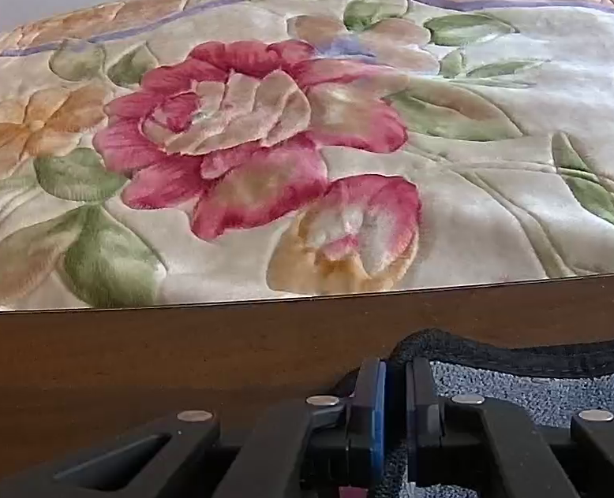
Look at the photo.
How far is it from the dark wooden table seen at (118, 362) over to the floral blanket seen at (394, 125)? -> around 28 centimetres
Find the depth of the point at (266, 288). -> around 34 centimetres
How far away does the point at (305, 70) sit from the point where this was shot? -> around 52 centimetres
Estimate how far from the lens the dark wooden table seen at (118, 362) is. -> around 28 centimetres
